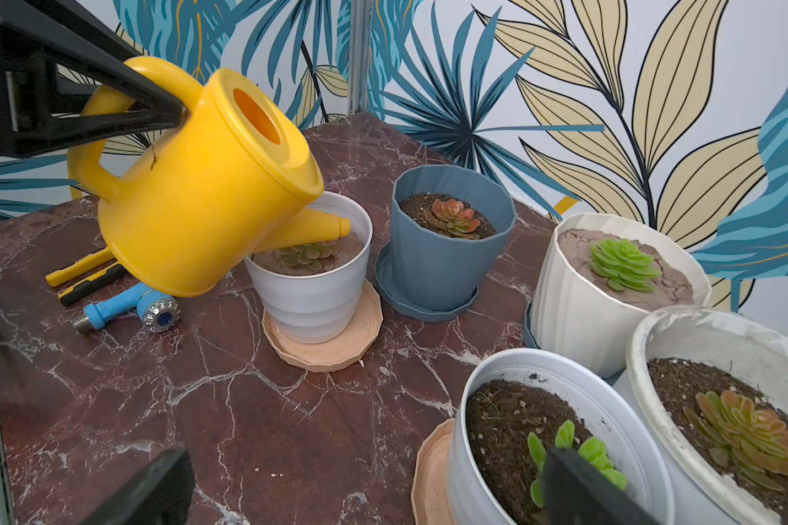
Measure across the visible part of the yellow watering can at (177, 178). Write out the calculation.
Real size ≈ 13.7 cm
Edges: (98, 220), (289, 120)
Size in the image = √((289 − 98)² + (220 − 120)²) = 216 px
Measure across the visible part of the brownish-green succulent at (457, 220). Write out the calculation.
Real size ≈ 5.3 cm
Edges: (432, 205), (474, 230)
Size in the image = √((474 − 432)² + (230 − 205)²) = 49 px
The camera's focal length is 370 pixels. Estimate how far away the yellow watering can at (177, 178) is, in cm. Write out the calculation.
Depth = focal length × real size ÷ size in the image = 370 × 13.7 ÷ 216 = 23.5 cm
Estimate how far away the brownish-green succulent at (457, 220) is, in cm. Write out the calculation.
Depth = focal length × real size ÷ size in the image = 370 × 5.3 ÷ 49 = 40.0 cm
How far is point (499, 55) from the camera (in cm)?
60.9
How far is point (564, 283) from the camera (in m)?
0.35
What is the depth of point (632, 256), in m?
0.35
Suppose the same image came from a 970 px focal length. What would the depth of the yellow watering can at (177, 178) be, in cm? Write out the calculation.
Depth = focal length × real size ÷ size in the image = 970 × 13.7 ÷ 216 = 61.5 cm
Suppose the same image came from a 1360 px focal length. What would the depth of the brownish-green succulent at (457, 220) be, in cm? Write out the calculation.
Depth = focal length × real size ÷ size in the image = 1360 × 5.3 ÷ 49 = 147.1 cm
